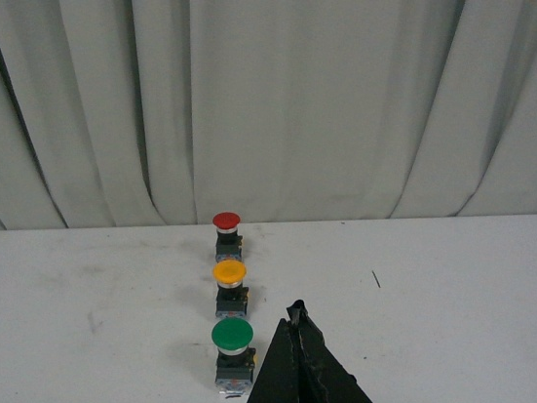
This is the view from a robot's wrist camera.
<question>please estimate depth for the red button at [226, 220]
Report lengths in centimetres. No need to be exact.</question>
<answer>From the viewpoint of this photo, the red button at [226, 220] is 53 centimetres away.</answer>
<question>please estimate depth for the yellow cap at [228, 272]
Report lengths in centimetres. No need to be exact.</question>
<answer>From the viewpoint of this photo, the yellow cap at [228, 272] is 43 centimetres away.</answer>
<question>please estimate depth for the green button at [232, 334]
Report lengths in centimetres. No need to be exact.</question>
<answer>From the viewpoint of this photo, the green button at [232, 334] is 35 centimetres away.</answer>
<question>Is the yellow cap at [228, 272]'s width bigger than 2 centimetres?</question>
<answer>Yes</answer>
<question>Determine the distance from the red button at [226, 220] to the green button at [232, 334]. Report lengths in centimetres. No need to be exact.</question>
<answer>The distance from the red button at [226, 220] to the green button at [232, 334] is 21 centimetres.</answer>
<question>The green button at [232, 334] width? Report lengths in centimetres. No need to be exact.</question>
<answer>A gripper closing on the green button at [232, 334] needs an opening of about 4 centimetres.</answer>
